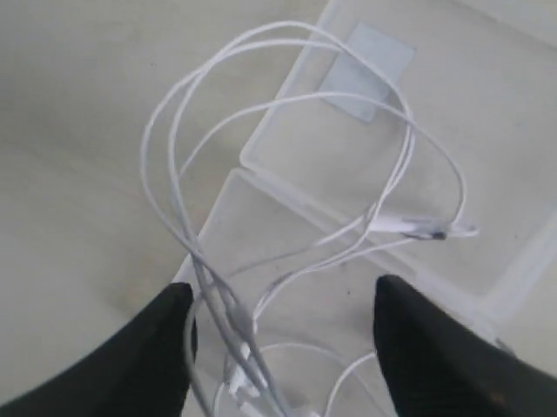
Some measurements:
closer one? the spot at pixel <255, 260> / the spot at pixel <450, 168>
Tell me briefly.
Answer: The spot at pixel <450, 168> is nearer.
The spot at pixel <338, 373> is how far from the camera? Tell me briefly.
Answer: Depth: 17.3 centimetres.
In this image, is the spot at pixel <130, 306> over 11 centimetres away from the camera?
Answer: yep
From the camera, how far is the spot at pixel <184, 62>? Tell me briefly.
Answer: I'd estimate 18.3 centimetres.
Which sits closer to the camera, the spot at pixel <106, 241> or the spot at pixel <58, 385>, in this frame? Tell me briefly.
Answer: The spot at pixel <58, 385> is closer to the camera.
